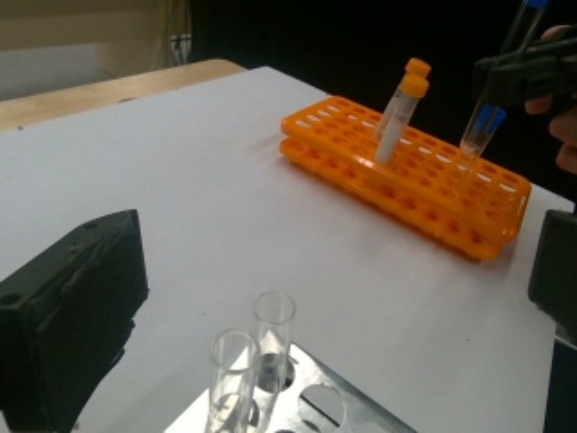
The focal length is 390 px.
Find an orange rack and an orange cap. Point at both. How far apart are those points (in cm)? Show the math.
Orange rack: at (464, 204), depth ≈ 34.3 cm
Orange cap: at (413, 85), depth ≈ 31.6 cm
Difference across the image ≈ 10.9 cm
Depth difference = 34.3 − 31.6 = 2.7 cm
Straight-line distance = √(difference across the image² + depth difference²) = √(10.9² + 2.7²) = 11.2 cm
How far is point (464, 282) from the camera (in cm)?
33.6
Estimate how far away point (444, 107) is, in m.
1.062
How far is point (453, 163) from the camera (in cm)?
40.0
